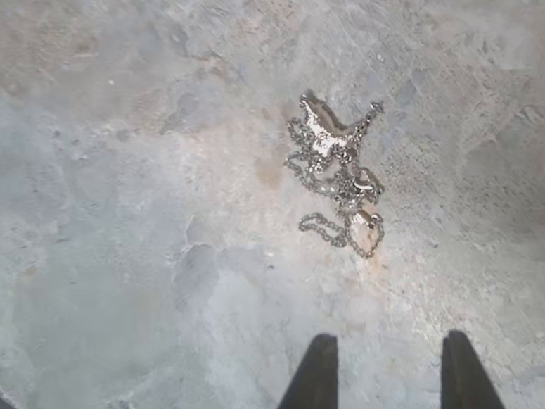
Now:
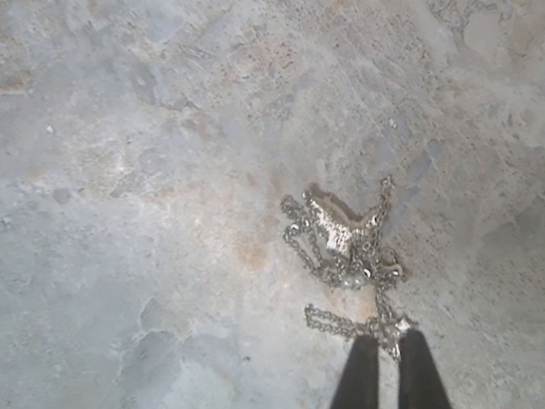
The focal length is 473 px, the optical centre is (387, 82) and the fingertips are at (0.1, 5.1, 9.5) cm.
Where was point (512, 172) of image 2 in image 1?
[490, 94]
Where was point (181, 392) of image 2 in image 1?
[220, 295]
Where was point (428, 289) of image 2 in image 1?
[420, 204]
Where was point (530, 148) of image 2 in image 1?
[505, 71]
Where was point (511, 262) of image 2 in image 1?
[495, 176]
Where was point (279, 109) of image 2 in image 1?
[285, 52]
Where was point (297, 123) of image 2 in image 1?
[300, 63]
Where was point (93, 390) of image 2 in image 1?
[153, 293]
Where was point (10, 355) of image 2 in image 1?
[92, 265]
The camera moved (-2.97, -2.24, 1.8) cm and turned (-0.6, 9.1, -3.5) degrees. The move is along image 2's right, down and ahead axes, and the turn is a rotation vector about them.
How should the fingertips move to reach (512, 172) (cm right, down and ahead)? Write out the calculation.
Match in image 1: (490, 94)
Lens distortion: small
Corrected for the turn = (490, 94) rotated by (0.6, -9.1, 3.5) degrees = (413, 93)
Shift in x = 413 − 512 = -99 px
Pixels from centre = 413 − 387 = 26 px
Depth = (focal length × move right − pixels from centre × move ahead) / shift = (473 × (-2.97) − 26 × 1.8) / (-99) = (-1404.81 − 46.8) / (-99) = -1451.61 / (-99) = 14.7 cm
Right of the camera ≈ 3.9 cm
Down from the camera ≈ 2.6 cm
Offset = (right, down, depth) − fingertips = (3.9, 2.6, 14.7) − (0.1, 5.1, 9.5) = (3.8, -2.5, 5.2) cm
Between the fingers? no
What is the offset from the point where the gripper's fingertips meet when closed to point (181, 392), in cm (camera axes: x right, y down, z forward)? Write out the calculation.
Match in image 1: (220, 295)
Lens distortion: small
Corrected for the turn = (220, 295) rotated by (0.6, -9.1, 3.5) degrees = (117, 291)
Shift in y = 291 − 392 = -101 px
Pixels from centre = 291 − 82 = 209 px
Depth = (focal length × move down − pixels from centre × move ahead) / shift = (473 × (-2.24) − 209 × 1.8) / (-101) = (-1059.52 − 376.2) / (-101) = -1435.72 / (-101) = 14.2 cm
Right of the camera ≈ -6.2 cm
Down from the camera ≈ 8.6 cm
Offset = (right, down, depth) − fingertips = (-6.2, 8.6, 14.2) − (0.1, 5.1, 9.5) = (-6.3, 3.5, 4.7) cm
Between the fingers? no
